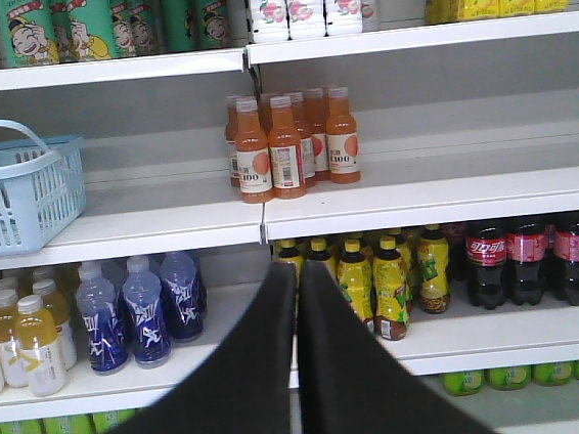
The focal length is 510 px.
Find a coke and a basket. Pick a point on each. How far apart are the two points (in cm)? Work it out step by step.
Coke: at (486, 234), depth: about 104.1 cm
Basket: at (27, 182), depth: about 80.5 cm
Offset in the image plane: about 82.0 cm
Depth offset = 104.1 - 80.5 = 23.6 cm
Total distance = sqrt(offset in the image plane^2 + depth offset^2) = sqrt(82.0^2 + 23.6^2) = 85.3 cm
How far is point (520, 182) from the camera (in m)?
0.953
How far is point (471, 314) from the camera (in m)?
1.065
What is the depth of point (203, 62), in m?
0.790
